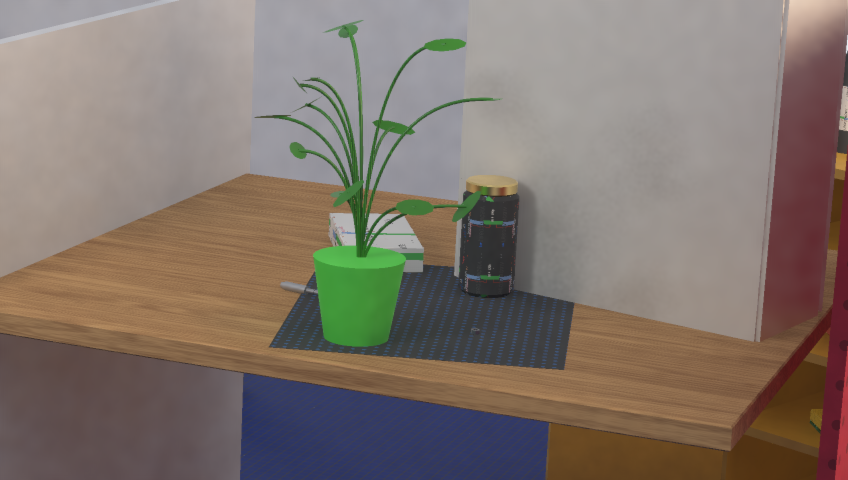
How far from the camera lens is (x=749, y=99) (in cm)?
281.5

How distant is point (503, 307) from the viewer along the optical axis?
296.6cm

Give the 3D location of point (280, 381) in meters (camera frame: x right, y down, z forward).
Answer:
(-0.325, 0.320, 5.249)

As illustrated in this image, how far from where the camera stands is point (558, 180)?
2.988 metres

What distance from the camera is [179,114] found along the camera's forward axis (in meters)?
3.420

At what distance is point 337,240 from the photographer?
318.5 centimetres

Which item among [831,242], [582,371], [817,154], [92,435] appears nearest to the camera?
[582,371]

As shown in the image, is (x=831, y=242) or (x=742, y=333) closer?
(x=742, y=333)

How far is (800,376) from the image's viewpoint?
4167 millimetres

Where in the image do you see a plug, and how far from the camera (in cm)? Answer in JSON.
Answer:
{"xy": [298, 288], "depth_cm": 297.7}

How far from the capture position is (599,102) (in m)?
2.934

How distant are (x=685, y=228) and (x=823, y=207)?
0.196 metres

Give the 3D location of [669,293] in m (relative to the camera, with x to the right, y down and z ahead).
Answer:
(0.310, 0.067, 2.924)

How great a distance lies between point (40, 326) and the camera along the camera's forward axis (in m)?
2.820

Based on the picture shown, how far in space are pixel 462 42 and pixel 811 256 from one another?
583mm

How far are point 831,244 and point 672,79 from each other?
1191mm

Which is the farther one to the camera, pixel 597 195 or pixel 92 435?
pixel 92 435

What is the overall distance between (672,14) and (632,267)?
329mm
